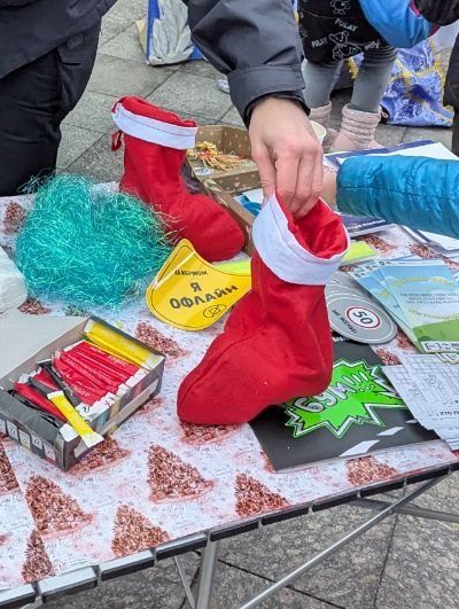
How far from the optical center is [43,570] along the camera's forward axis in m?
1.34

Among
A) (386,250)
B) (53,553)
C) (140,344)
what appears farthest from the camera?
(386,250)

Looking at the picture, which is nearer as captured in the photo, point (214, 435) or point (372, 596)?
point (214, 435)

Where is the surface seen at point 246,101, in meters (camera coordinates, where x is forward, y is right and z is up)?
(1.56, 0.03, 0.34)

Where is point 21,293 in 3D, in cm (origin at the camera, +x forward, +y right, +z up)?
(175, -38, 2)

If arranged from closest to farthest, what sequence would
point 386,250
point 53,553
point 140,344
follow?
1. point 53,553
2. point 140,344
3. point 386,250

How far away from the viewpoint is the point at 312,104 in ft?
12.8

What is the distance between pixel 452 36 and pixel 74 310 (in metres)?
3.23

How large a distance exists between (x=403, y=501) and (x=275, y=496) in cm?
29

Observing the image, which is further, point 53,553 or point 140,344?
point 140,344

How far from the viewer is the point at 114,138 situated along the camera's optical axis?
6.62 feet

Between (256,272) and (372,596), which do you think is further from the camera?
(372,596)

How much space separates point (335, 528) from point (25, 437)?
1.27m

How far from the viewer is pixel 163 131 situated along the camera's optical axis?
186 cm

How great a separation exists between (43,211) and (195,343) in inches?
15.9

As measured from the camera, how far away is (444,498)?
272 cm

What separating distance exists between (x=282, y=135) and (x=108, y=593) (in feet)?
4.14

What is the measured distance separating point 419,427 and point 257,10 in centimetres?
74

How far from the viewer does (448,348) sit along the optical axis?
1796 millimetres

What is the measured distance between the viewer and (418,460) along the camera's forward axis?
1613 millimetres

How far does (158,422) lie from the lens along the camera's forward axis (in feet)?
5.19

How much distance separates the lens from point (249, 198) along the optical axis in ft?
6.84

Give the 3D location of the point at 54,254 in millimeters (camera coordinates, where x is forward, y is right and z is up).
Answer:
(1764, -324, 93)
